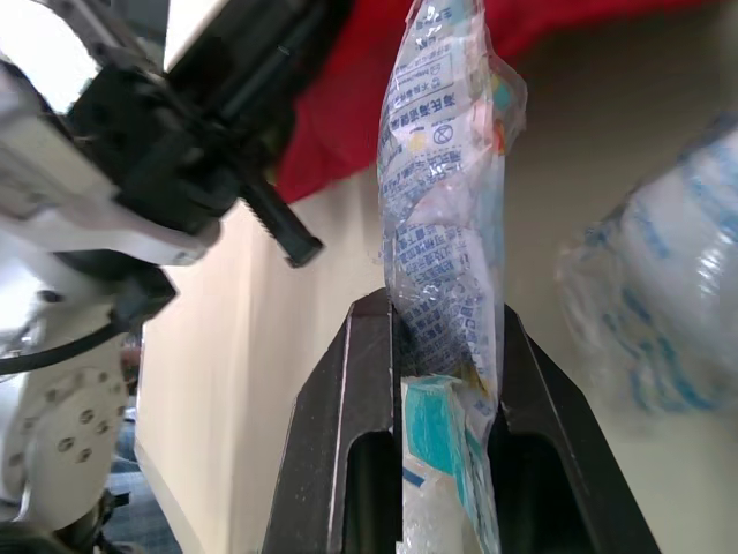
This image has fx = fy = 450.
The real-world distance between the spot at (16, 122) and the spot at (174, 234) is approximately 5.2 centimetres.
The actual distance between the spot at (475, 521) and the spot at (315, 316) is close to 13.6 centimetres.
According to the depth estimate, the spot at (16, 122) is 10.2 centimetres from the camera.
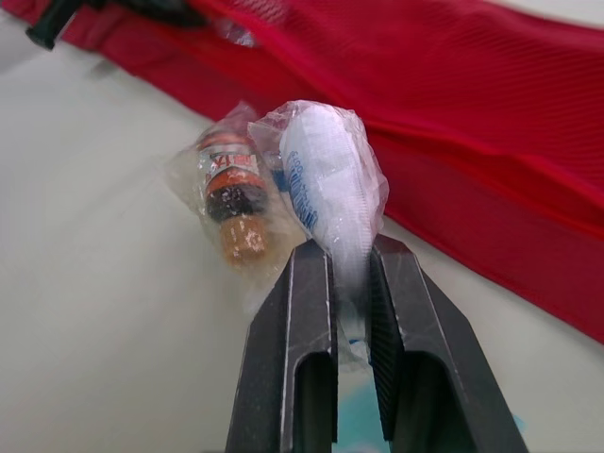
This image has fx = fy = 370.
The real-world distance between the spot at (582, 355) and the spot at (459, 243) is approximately 5.9 centimetres.
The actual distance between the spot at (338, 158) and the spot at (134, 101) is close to 18.5 centimetres.
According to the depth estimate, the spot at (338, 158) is 8.9 centimetres from the camera.
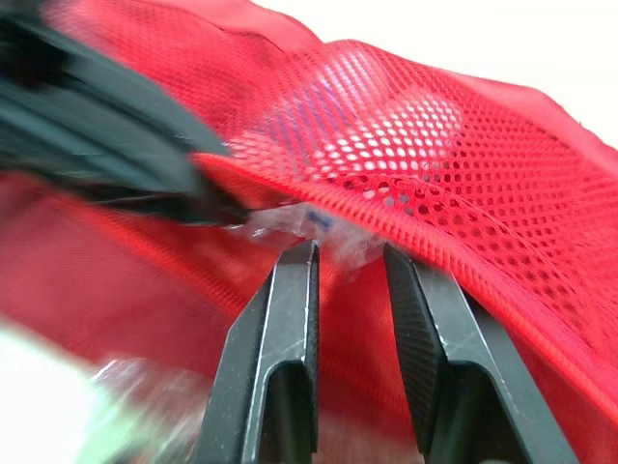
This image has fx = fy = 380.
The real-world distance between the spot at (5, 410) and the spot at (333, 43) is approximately 14.8 centimetres.
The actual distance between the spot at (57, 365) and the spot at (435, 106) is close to 13.7 centimetres.
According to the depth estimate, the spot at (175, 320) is 10.1 centimetres from the camera.
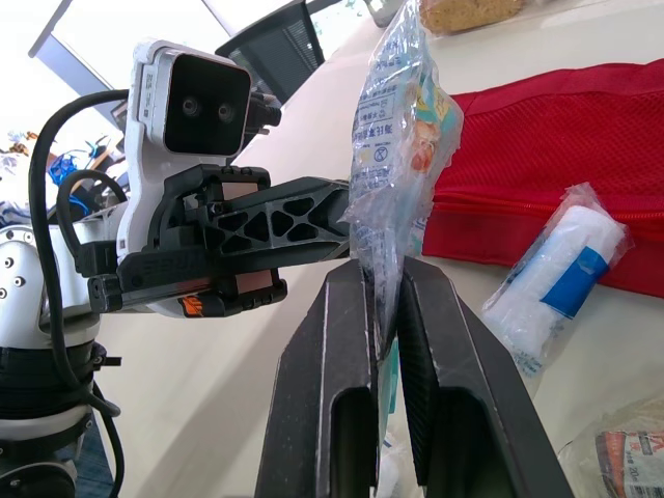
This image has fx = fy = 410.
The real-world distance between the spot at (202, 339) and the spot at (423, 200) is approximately 34.3 centimetres.
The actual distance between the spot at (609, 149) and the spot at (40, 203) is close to 30.2 centimetres.
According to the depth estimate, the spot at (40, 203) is 17.8 centimetres from the camera.
